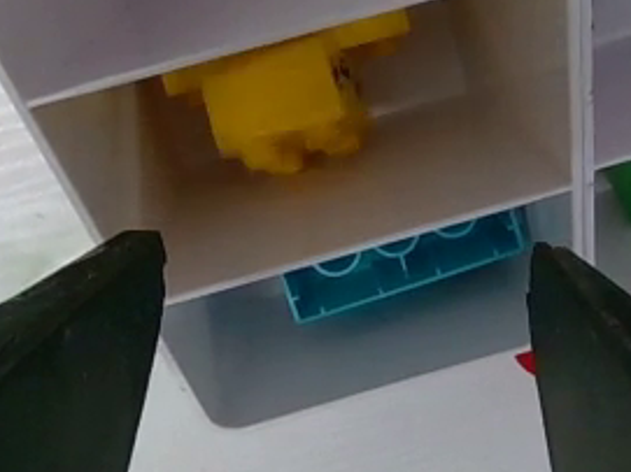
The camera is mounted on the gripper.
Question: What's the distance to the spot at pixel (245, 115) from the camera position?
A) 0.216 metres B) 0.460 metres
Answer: A) 0.216 metres

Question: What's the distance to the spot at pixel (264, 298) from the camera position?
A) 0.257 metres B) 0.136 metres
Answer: A) 0.257 metres

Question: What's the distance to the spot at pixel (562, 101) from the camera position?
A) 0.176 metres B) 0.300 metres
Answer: A) 0.176 metres

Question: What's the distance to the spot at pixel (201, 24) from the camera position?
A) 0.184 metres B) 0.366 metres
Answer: A) 0.184 metres

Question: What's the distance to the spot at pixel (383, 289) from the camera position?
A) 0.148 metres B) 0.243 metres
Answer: B) 0.243 metres

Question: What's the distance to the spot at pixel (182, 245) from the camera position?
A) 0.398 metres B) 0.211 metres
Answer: B) 0.211 metres

